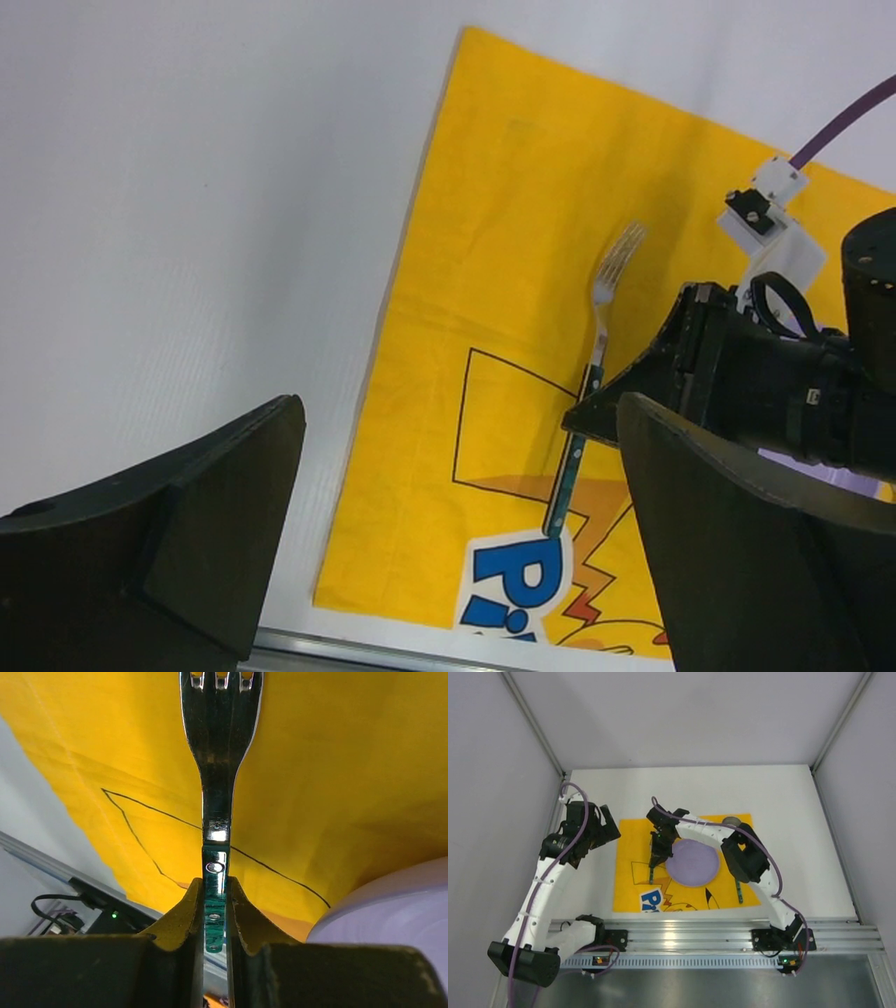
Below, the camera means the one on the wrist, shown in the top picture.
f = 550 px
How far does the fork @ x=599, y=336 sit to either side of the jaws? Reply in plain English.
Compared with the fingertips, the fork @ x=599, y=336 sits off to the side by 0.098 m right.

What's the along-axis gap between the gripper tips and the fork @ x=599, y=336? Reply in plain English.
The approach-axis offset between the TCP and the fork @ x=599, y=336 is 0.165 m.

